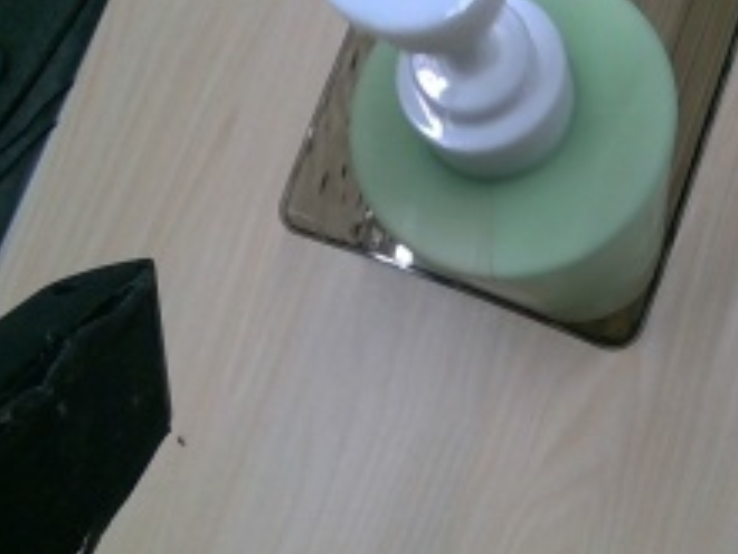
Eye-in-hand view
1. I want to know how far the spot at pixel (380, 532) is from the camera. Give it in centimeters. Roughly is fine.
36 cm
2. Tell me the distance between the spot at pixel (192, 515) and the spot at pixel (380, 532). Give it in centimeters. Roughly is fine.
11 cm
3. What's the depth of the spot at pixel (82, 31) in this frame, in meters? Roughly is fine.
1.33 m
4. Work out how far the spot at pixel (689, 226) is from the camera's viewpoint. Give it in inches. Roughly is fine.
13 in
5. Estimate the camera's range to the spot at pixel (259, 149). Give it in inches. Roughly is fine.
16 in
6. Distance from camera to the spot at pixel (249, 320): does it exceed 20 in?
no
